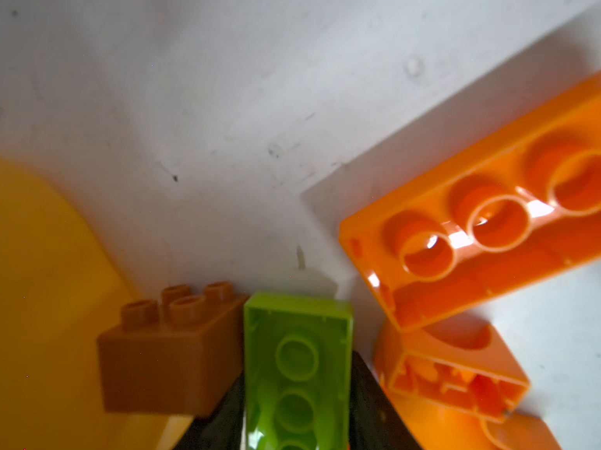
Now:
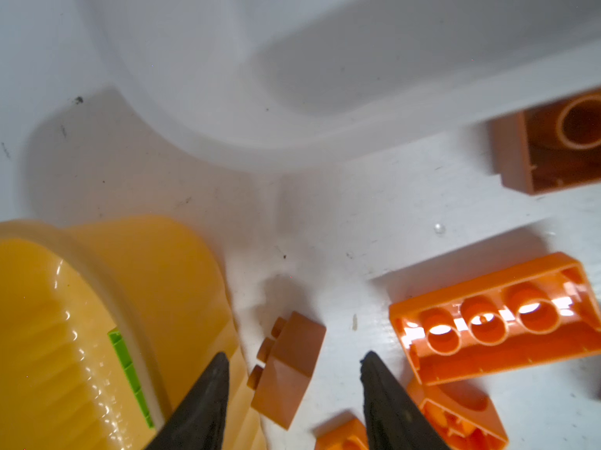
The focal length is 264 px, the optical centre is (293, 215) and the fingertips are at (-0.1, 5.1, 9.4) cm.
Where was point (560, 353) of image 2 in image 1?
out of view
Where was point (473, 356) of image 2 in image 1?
[475, 274]
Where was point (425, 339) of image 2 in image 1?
[400, 262]
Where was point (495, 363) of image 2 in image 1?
[511, 276]
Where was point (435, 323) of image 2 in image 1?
[412, 234]
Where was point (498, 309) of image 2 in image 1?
[514, 188]
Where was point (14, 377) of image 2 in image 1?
out of view
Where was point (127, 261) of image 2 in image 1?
out of view
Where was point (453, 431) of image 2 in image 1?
[449, 385]
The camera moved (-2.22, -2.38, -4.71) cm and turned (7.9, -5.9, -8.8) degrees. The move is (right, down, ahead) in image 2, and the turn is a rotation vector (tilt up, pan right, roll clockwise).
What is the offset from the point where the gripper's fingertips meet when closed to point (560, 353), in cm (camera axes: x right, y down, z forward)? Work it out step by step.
Same point in image 1: out of view, so can't triangulate
Depth by eye: about 9.3 cm
Right of the camera: about 9.4 cm
Down from the camera: about 4.6 cm
Offset = (right, down, depth) - fingertips = (9.4, 4.6, 9.3) - (-0.1, 5.1, 9.4) = (9.5, -0.5, -0.1) cm
Between the fingers? no
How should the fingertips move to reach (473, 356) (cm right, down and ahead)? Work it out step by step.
Same point in image 1: (475, 274)
Lens distortion: small
With the camera's turn undone = (475, 274) rotated by (-7.9, 5.9, 8.8) degrees = (513, 354)
Shift in x = 513 - 473 = 40 px
Pixels from centre = 513 - 293 = 220 px
Depth = (focal length * move right - pixels from centre * move ahead) / shift = (264 * (-2.22) - 220 * (-4.71)) / 40 = (-586.08 - (-1036.2)) / 40 = 450.12 / 40 = 11.3 cm
Right of the camera: about 7.7 cm
Down from the camera: about 5.7 cm
Offset = (right, down, depth) - fingertips = (7.7, 5.7, 11.3) - (-0.1, 5.1, 9.4) = (7.8, 0.6, 1.9) cm
Between the fingers? no
